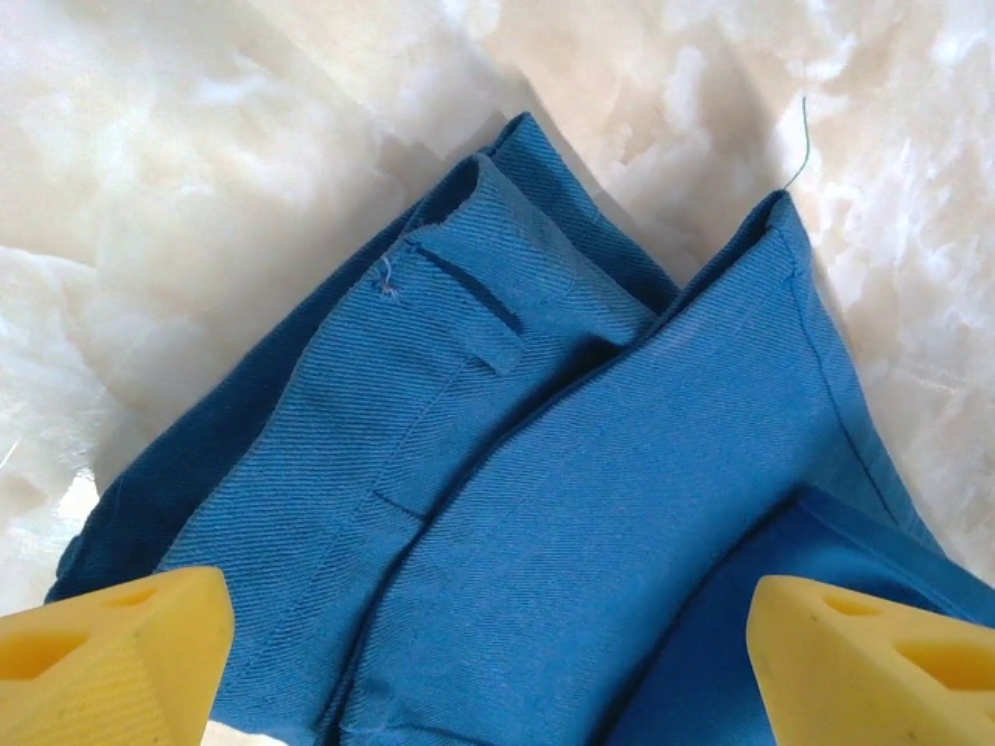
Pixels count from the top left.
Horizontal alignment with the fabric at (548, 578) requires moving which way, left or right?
Right

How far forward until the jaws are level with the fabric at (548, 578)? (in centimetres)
10.1 centimetres

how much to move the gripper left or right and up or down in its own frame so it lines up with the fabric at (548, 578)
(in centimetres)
2.1 centimetres to the right, 9.4 centimetres down

